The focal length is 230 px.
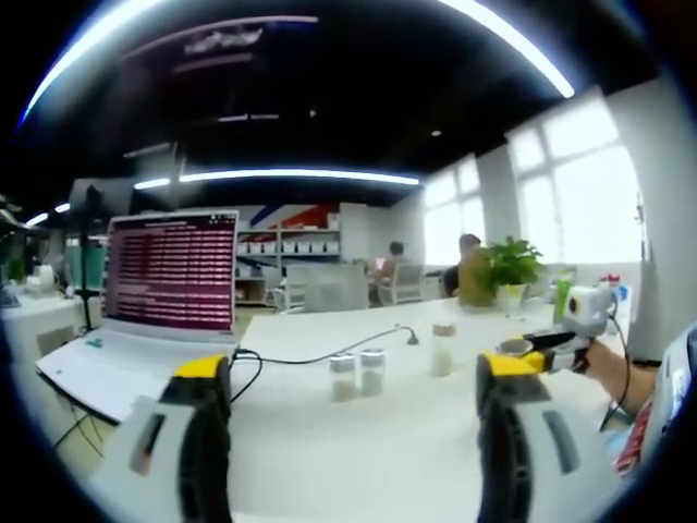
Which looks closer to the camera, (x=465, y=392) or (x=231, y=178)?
(x=465, y=392)

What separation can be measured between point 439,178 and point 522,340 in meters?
4.124

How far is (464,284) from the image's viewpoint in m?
1.183

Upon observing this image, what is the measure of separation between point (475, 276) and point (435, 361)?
737 mm

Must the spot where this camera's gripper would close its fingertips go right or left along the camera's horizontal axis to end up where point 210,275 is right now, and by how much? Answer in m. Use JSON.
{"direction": "left", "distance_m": 0.254}

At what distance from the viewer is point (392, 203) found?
5410mm

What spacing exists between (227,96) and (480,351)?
2789 millimetres

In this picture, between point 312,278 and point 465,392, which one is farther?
point 312,278

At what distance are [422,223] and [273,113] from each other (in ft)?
11.177

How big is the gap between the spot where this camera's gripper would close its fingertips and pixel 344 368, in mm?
290

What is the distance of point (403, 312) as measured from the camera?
1.150 metres

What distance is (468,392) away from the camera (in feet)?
1.147

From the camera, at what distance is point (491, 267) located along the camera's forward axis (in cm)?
97.9

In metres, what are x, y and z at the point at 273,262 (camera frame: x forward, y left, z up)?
(4.774, 1.768, -0.066)

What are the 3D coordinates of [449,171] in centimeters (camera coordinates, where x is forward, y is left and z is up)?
(355.4, -164.8, 152.7)

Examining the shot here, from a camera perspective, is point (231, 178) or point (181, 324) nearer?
point (181, 324)

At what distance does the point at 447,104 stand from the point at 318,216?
12.359ft

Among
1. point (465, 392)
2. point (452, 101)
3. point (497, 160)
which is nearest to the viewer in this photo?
point (465, 392)

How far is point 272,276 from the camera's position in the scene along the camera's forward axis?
131.86 inches

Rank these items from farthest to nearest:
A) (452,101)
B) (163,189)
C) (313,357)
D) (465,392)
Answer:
(163,189) → (452,101) → (313,357) → (465,392)

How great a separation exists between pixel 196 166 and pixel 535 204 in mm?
5069

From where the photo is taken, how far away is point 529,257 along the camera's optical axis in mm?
855

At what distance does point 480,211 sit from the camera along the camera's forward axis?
9.687 ft

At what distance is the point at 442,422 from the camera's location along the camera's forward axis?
279 mm

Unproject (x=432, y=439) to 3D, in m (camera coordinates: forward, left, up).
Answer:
(0.241, -0.113, -0.262)

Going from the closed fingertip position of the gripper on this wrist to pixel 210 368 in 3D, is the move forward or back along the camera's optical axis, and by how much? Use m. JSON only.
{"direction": "back", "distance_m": 0.038}

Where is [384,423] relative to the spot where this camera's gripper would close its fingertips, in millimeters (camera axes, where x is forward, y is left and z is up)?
(172, -51, -214)
